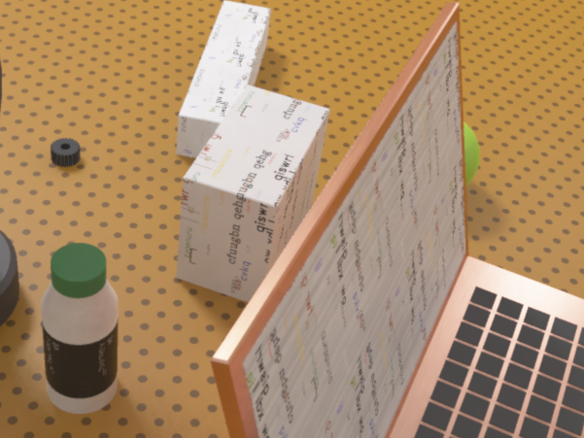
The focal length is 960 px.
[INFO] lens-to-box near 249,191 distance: 601 mm
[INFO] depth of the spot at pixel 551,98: 897 mm
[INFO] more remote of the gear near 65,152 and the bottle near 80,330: the gear
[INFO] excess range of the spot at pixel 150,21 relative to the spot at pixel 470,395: 303 mm
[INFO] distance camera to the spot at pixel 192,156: 765 mm
